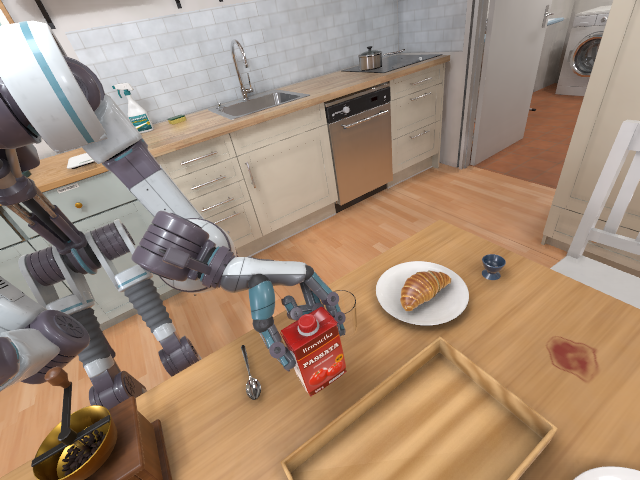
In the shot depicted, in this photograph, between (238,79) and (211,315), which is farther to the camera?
(238,79)

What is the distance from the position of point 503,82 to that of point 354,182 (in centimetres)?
148.4

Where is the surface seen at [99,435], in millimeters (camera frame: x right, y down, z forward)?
(-326, 289, 465)

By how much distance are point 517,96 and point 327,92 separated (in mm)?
1873

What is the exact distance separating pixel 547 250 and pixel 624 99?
2.730 feet

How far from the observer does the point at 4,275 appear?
4.836 ft

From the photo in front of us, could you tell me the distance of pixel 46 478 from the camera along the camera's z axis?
40.7cm

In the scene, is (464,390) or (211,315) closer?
(464,390)

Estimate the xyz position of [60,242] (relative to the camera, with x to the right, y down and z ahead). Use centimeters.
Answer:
(-72.4, 0.7, 87.8)

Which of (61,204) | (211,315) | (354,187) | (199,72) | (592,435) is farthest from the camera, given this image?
(354,187)

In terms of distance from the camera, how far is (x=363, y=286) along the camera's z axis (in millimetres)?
779

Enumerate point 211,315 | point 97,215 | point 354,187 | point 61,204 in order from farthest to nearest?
point 354,187 > point 211,315 > point 97,215 > point 61,204

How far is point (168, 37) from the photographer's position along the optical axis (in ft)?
6.200

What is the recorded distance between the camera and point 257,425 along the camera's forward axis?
0.549 m

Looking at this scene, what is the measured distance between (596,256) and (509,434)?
1690 millimetres

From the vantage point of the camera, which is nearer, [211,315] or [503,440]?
[503,440]

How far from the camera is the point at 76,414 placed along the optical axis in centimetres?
46.6

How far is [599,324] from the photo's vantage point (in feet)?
1.959

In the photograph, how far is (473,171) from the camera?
272.7 centimetres

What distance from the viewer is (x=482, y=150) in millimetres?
2766

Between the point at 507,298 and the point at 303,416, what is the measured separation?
488mm

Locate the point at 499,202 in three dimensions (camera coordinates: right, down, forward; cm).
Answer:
(130.5, -27.3, 228.6)

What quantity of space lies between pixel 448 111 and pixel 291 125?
59.04 inches
